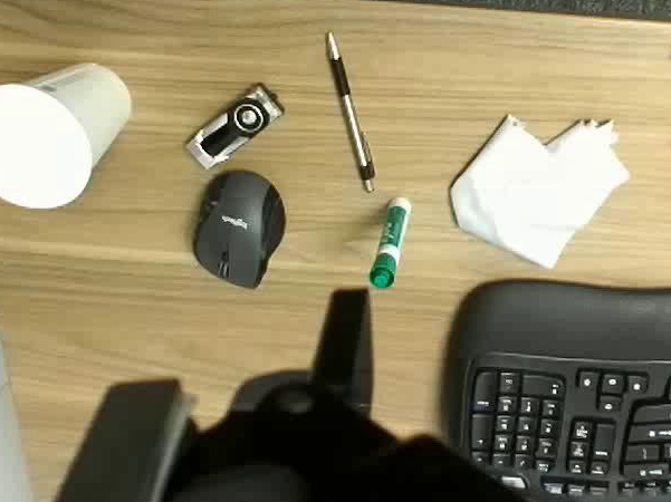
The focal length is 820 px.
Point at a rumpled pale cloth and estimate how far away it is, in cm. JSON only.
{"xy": [533, 195], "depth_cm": 65.8}
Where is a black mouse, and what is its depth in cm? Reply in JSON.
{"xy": [239, 227], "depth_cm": 64.9}
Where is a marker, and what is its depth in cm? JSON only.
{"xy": [392, 242], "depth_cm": 62.5}
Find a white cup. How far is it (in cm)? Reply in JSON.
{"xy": [95, 105], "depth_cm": 57.9}
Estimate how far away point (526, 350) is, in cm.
70.1
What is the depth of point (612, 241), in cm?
68.1
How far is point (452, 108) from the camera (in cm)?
64.0
